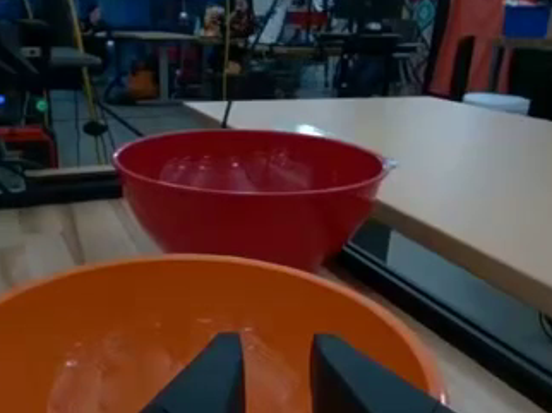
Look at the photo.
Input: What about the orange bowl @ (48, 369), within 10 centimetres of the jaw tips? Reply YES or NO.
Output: NO
